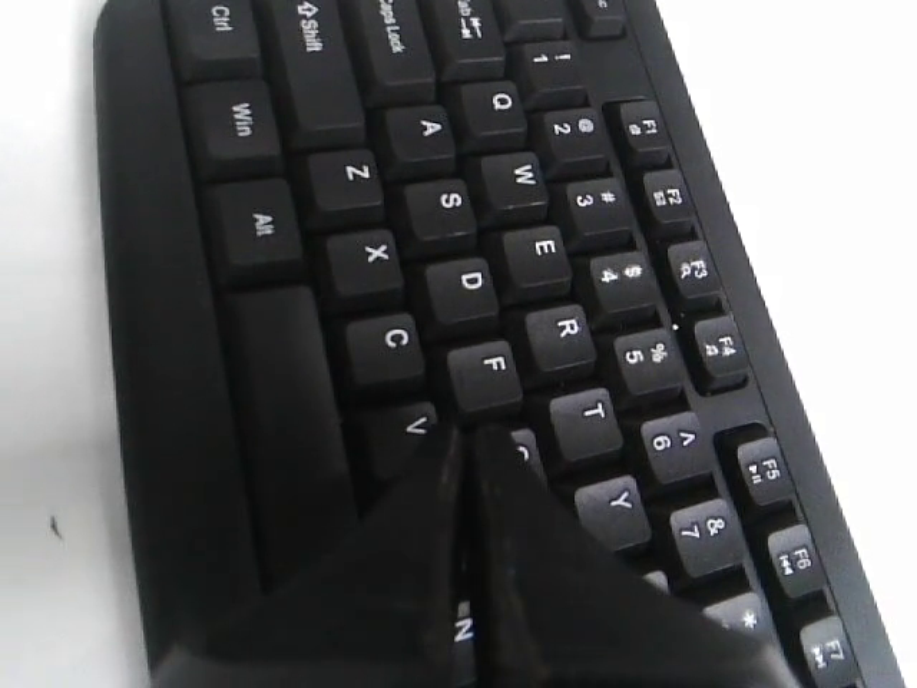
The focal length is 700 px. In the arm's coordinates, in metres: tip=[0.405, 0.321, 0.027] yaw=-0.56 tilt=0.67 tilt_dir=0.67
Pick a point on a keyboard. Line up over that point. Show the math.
Keyboard: at (396, 218)
Where the gripper would land: (438, 513)
Offset right in the picture ≈ -0.010 m
Offset up in the picture ≈ 0.061 m
Picture right, in the arm's axes = (cos(yaw), sin(yaw)) = (cos(-0.56), sin(-0.56)) = (0.847, -0.531)
Picture up, in the arm's axes = (-sin(yaw), cos(yaw)) = (0.531, 0.847)
Move = offset right × picture right + offset up × picture up = -0.010 × (0.847, -0.531) + 0.061 × (0.531, 0.847) = (0.024, 0.057) m
Target = tip + move = (0.405, 0.321) + (0.024, 0.057) = (0.429, 0.378) m
Distance to move = √(0.024² + 0.057²) = 0.062 m
Lined up to begin with (within 0.02 m)? 0.062 ≥ 0.02, so no
